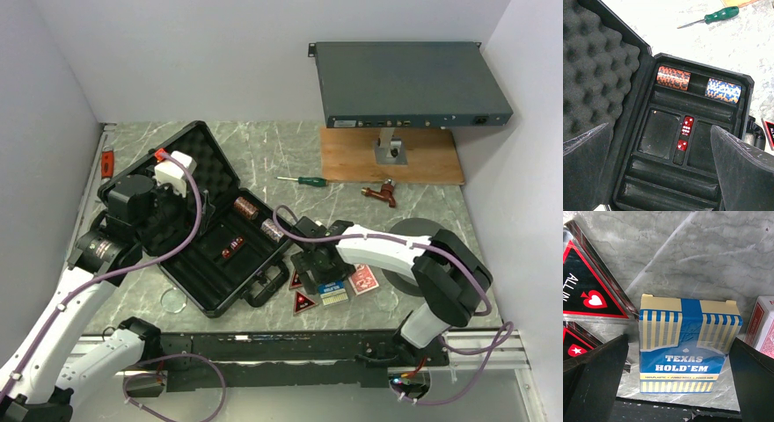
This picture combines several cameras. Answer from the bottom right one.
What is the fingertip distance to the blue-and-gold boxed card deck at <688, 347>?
0.021 meters
